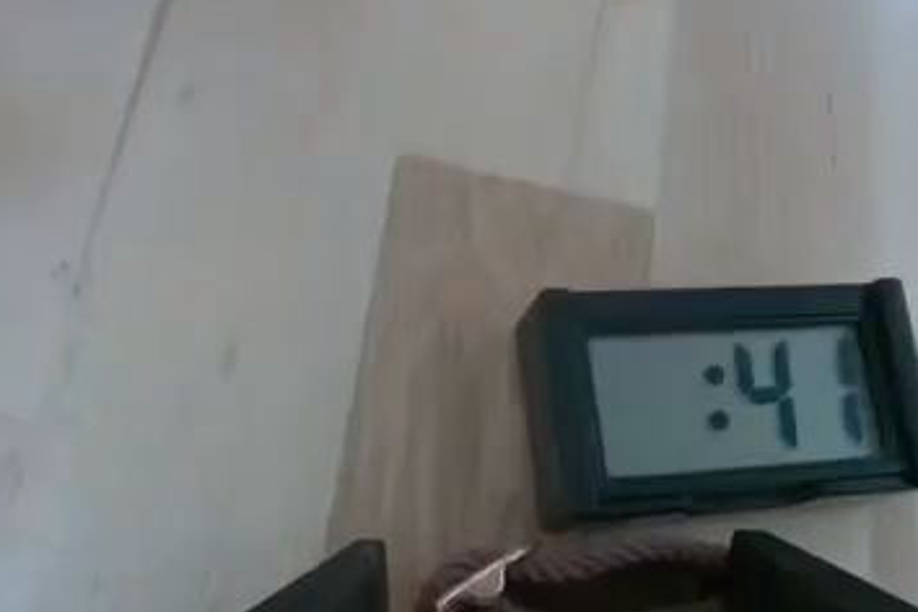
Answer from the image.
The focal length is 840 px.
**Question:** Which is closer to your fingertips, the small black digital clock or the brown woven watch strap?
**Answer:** the brown woven watch strap

